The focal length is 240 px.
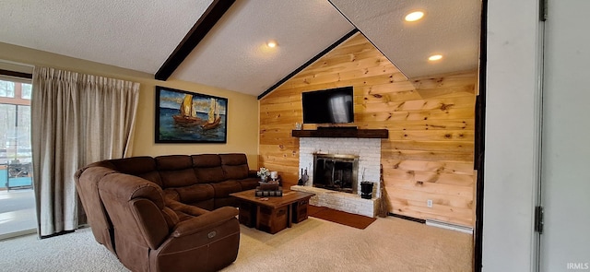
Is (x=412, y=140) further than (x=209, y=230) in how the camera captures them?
Yes

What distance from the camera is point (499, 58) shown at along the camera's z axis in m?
0.91

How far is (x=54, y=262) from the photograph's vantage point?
8.08 feet

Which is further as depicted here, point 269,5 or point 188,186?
point 188,186

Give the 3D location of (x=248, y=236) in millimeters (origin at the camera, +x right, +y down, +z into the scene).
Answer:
(-612, 1320, 3164)

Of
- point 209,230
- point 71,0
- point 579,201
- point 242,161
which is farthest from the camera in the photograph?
point 242,161

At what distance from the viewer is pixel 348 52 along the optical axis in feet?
15.3

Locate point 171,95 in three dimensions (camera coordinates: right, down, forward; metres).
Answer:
(-2.25, -0.74, 4.39)

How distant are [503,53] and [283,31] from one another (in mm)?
3464

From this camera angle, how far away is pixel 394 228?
11.7 feet

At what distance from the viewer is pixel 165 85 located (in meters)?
4.32

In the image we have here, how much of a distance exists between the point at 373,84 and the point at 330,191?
2142 mm

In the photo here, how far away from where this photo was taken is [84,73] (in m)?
3.47

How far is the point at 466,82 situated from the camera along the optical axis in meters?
3.52

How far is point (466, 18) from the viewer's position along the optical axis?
2.00 meters

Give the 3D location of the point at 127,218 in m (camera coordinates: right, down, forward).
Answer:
(-1.35, 0.67, 1.94)

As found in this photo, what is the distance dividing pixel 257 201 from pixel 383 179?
228 cm

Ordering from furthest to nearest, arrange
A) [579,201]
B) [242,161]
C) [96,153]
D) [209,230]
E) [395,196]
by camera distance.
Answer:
[242,161]
[395,196]
[96,153]
[209,230]
[579,201]

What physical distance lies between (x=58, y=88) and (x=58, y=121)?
43 cm

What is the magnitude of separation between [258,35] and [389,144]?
2853 millimetres

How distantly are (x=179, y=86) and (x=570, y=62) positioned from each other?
16.0ft

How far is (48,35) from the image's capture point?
2.96m

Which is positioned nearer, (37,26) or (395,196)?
(37,26)
